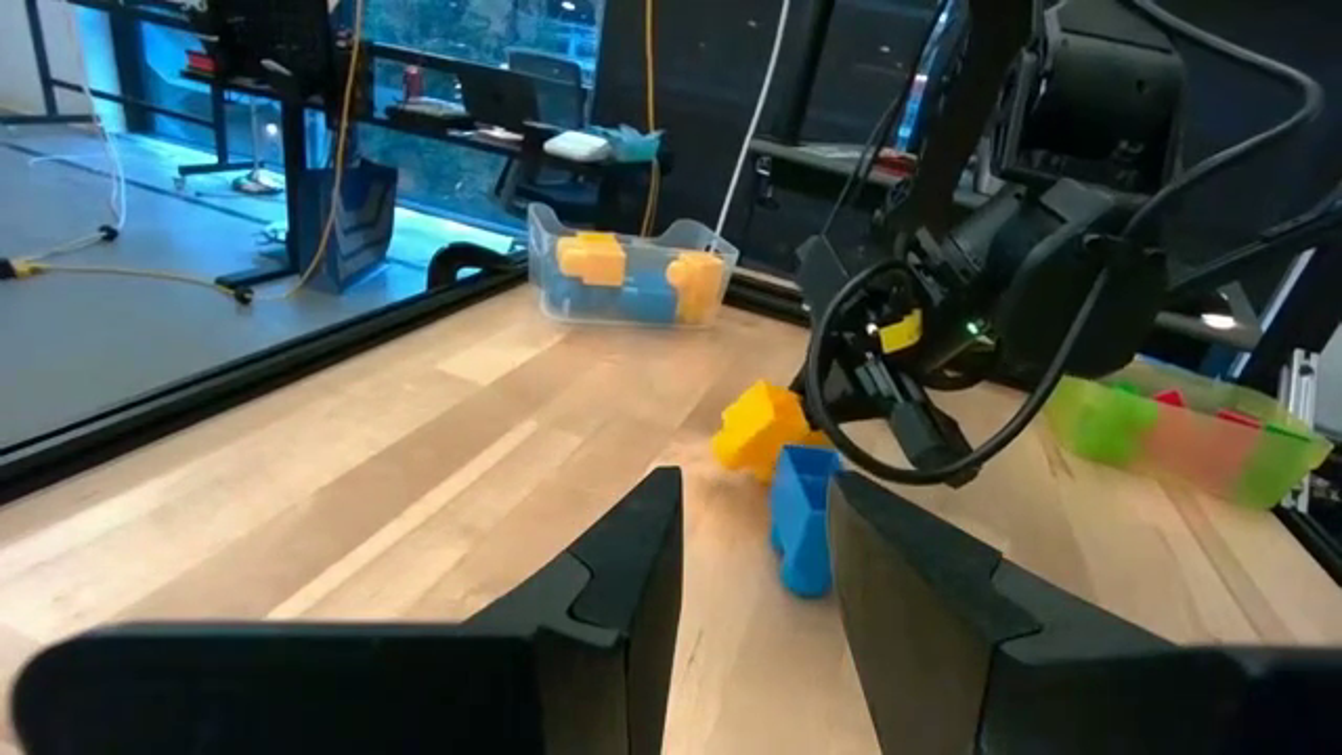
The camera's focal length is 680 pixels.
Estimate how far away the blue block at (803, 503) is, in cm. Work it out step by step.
Actual size ~ 7.9 cm
Opposite edges: (795, 591), (809, 447)
Size in the image = sqrt((809 - 795)**2 + (591 - 447)**2) = 145 px
Distance = focal length * actual size / size in the image = 680 * 7.9 / 145 = 37.0 cm
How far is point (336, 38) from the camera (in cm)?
208.5
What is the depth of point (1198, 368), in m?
0.88
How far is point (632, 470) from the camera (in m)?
0.44
